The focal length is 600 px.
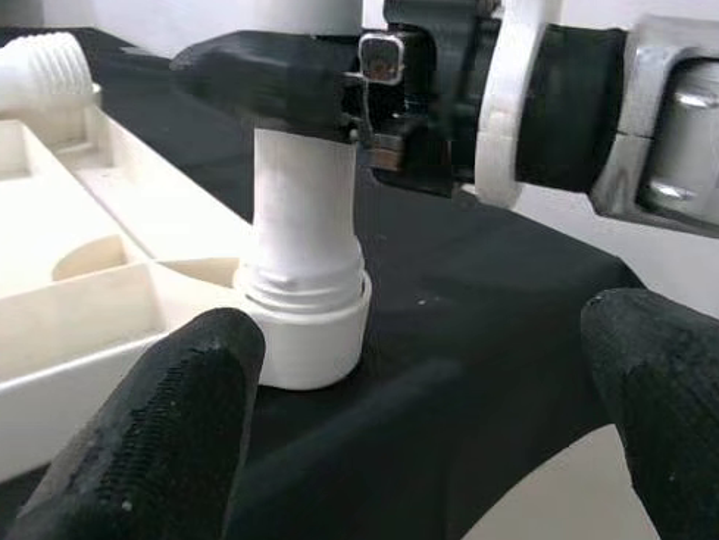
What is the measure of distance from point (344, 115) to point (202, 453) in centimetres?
12.8

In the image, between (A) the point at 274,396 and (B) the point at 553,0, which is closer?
(B) the point at 553,0

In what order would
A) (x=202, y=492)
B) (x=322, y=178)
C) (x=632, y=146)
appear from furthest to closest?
1. (x=322, y=178)
2. (x=632, y=146)
3. (x=202, y=492)

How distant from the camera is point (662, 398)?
0.07m

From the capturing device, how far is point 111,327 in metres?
0.24

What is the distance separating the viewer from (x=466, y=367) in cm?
28.3

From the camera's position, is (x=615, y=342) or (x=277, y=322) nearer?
(x=615, y=342)

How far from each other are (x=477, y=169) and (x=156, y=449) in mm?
126

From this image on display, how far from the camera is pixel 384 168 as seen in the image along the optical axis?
0.18m

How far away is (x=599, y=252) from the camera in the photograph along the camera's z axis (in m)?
0.40

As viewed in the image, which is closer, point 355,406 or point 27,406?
point 27,406

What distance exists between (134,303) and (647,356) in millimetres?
213

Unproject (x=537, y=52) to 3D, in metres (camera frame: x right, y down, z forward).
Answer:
(0.047, -0.058, 0.156)

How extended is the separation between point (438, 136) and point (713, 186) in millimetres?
74

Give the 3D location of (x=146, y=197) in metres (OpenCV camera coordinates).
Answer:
(-0.133, -0.045, 0.384)

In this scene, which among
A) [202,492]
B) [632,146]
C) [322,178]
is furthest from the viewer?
[322,178]

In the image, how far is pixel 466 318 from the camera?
31.4cm

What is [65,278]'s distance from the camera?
0.24m

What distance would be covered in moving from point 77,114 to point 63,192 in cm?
9.8

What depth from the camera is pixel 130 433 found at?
68 mm

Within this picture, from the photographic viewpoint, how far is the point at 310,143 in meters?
0.20

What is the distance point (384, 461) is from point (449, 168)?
0.13 meters

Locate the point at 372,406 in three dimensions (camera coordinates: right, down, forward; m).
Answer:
(0.006, 0.057, 0.252)
